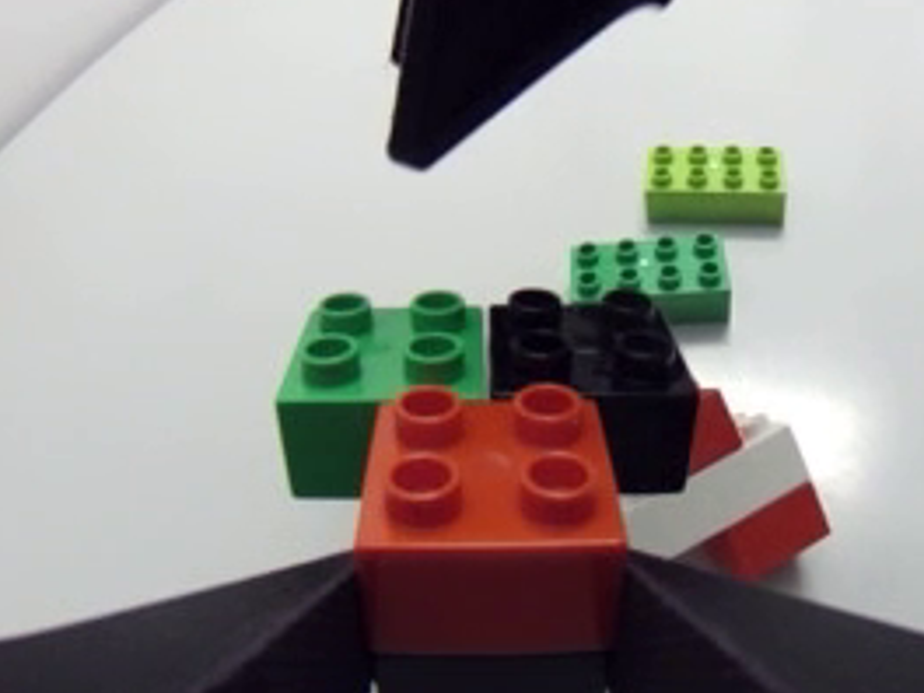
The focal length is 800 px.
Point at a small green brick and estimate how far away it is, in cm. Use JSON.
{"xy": [666, 267], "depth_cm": 30.5}
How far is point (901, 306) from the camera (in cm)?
29.6
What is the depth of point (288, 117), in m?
0.479
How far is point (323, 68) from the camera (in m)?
0.512
